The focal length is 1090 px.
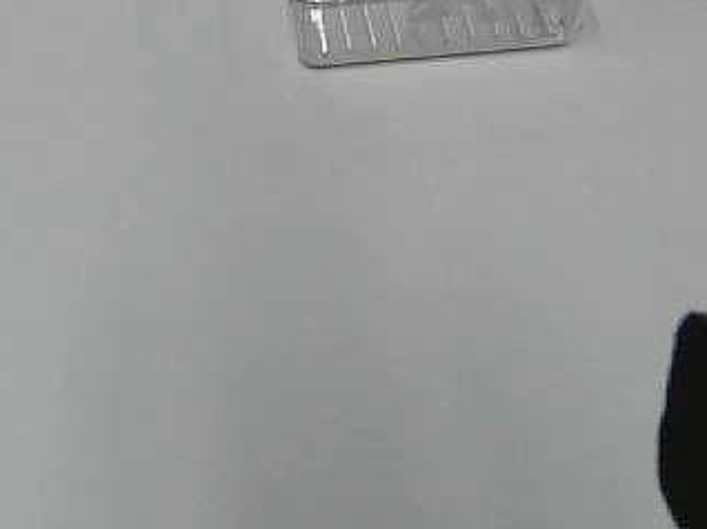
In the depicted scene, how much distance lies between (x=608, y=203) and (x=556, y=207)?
0.020m

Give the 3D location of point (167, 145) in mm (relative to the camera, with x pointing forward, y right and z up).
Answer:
(448, -76, 48)

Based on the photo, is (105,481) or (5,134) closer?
(105,481)

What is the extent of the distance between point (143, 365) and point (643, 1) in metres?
0.284

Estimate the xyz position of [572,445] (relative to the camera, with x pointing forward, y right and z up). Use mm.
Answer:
(391, 72, -59)

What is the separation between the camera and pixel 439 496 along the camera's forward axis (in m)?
0.378

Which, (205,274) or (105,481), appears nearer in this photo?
(105,481)

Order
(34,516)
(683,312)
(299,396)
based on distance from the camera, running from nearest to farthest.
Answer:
(34,516) < (299,396) < (683,312)

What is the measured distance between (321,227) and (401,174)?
0.140ft

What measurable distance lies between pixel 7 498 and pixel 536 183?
0.232 metres

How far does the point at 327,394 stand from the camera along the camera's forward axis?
39.4cm

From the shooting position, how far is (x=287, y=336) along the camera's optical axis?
0.404m

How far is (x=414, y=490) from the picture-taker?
0.378 metres

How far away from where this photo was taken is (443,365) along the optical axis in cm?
40.3

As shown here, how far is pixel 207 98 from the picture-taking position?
1.519ft

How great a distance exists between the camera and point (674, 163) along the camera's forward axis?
18.10 inches

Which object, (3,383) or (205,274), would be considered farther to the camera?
(205,274)

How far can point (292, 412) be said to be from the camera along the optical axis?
38.9 centimetres

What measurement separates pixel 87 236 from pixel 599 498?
7.98 inches

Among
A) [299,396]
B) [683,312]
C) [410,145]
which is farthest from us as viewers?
[410,145]

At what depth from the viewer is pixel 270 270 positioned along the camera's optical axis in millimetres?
419

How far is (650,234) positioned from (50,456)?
23.7cm

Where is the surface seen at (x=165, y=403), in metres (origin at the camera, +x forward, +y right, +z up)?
(0.387, -0.065, -0.048)
